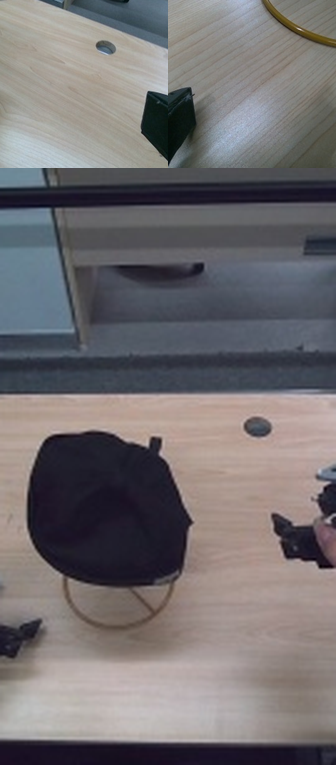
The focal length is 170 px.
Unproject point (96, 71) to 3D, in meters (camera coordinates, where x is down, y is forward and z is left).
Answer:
(-0.026, 0.385, -0.025)

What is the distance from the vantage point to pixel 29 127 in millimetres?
277

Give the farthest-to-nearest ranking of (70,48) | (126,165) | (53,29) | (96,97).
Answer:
(53,29)
(70,48)
(96,97)
(126,165)

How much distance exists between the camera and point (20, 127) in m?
0.27

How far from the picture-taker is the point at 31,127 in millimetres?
278

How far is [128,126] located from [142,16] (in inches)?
65.47

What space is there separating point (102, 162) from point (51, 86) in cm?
16.2

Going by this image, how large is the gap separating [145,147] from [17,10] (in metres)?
0.45

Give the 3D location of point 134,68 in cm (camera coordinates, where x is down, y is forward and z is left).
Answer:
(-3.6, 41.7, -11.0)

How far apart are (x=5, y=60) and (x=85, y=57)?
0.589 feet

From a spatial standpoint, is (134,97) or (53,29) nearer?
(134,97)

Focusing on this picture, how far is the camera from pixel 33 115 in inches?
11.50

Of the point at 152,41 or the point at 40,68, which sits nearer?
the point at 40,68

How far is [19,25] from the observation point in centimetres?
42.3

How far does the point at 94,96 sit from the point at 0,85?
183mm

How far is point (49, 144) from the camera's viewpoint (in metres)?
0.27

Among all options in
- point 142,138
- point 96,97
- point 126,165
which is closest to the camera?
point 126,165

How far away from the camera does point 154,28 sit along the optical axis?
1670mm

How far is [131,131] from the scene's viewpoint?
0.32m

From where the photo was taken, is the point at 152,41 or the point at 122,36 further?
the point at 152,41

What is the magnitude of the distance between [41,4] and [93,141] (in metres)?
0.41

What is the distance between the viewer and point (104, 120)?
32.0 centimetres

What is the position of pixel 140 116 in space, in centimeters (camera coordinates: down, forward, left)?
(6.1, 34.2, -10.2)
